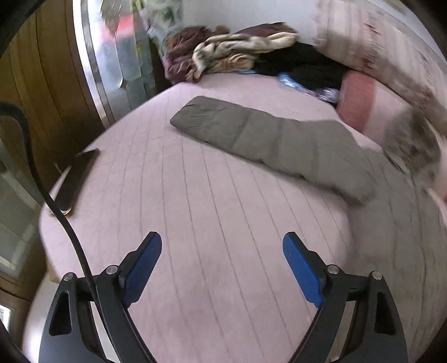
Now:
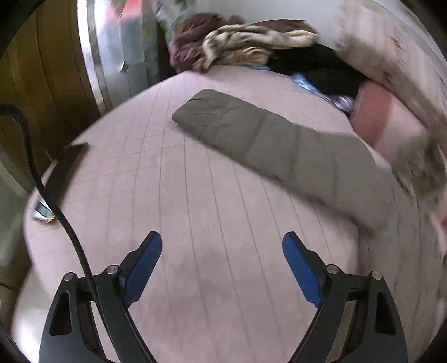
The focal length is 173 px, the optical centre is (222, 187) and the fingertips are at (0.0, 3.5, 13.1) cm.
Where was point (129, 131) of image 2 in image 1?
[132, 136]
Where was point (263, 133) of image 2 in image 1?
[248, 127]
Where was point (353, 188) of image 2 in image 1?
[333, 163]
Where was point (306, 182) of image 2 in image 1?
[287, 162]
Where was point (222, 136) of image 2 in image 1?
[213, 132]
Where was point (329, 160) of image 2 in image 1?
[309, 142]
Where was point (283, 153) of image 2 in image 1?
[266, 141]
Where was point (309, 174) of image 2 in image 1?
[290, 155]
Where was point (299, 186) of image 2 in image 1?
[282, 166]
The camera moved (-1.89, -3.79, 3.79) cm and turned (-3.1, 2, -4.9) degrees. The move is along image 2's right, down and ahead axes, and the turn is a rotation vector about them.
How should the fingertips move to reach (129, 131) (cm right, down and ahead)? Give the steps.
Match in image 1: (132, 136)
Lens distortion: too large to triangulate
Estimated depth ≈ 28.0 cm
Right of the camera ≈ -17.6 cm
Down from the camera ≈ -10.5 cm
From the fingertips = (right, down, depth) − fingertips = (-17.6, -10.5, 28.0) − (0.0, 3.5, 13.1) = (-17.6, -14.0, 14.9) cm
Between the fingers? no
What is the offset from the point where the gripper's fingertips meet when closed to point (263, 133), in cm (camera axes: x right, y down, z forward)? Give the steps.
Match in image 1: (248, 127)
Lens distortion: small
With the camera's turn undone = (248, 127) rotated by (3.1, -2, 4.9) degrees = (248, 119)
Parallax in x = 248 − 263 = -15 px
Pixels from centre = 248 − 222 = 26 px
Depth = (focal length × move right − pixels from centre × move ahead) ÷ parallax = (173 × (-1.89) − 26 × 3.79) ÷ (-15) = (-326.97 − 98.54) ÷ (-15) = -425.51 ÷ (-15) = 28.4 cm
Right of the camera ≈ 7.1 cm
Down from the camera ≈ -9.3 cm
From the fingertips = (right, down, depth) − fingertips = (7.1, -9.3, 28.4) − (0.0, 3.5, 13.1) = (7.1, -12.8, 15.3) cm
Between the fingers? no
